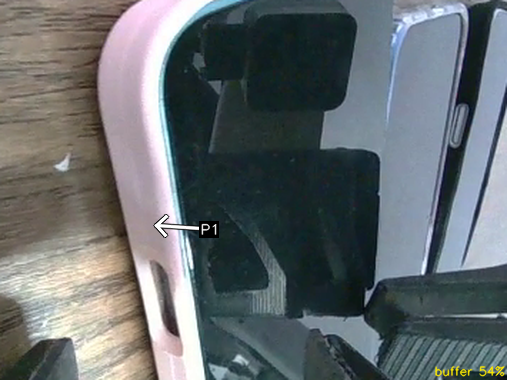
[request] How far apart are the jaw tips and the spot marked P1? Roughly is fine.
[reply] 1 in
